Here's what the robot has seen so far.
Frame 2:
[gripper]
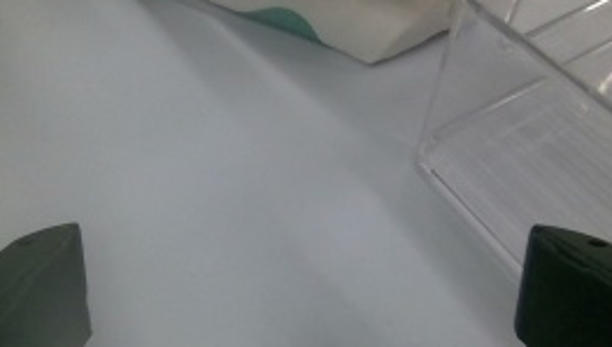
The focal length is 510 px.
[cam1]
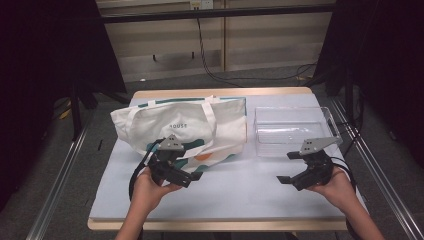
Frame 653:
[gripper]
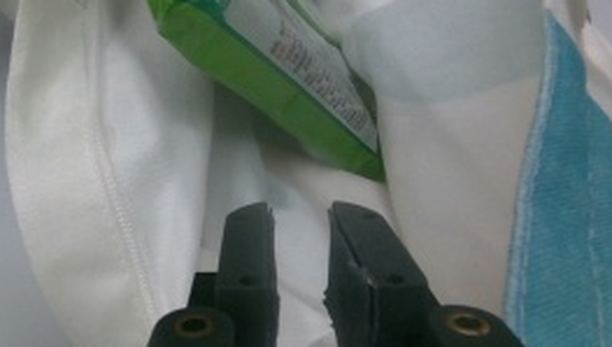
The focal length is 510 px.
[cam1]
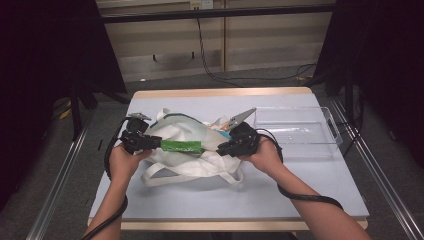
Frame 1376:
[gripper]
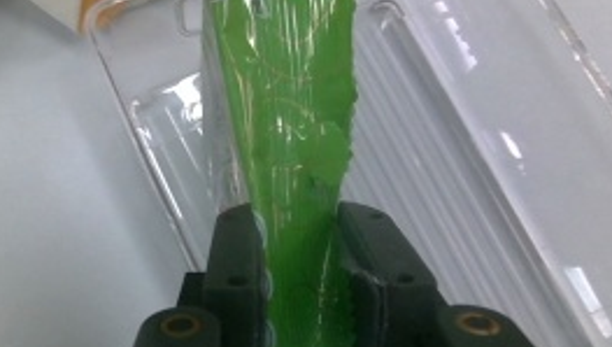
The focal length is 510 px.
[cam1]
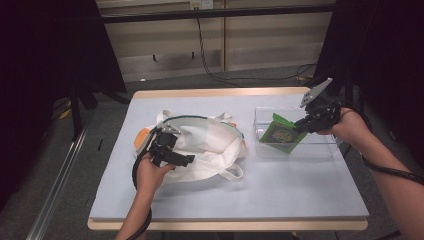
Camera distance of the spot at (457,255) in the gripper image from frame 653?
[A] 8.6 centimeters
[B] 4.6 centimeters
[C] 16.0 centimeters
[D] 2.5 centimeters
[C]
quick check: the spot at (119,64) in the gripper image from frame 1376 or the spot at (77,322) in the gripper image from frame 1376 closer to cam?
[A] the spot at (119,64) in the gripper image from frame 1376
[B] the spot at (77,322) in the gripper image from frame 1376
[B]
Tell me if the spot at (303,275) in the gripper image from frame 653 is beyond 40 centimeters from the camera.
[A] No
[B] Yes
[A]
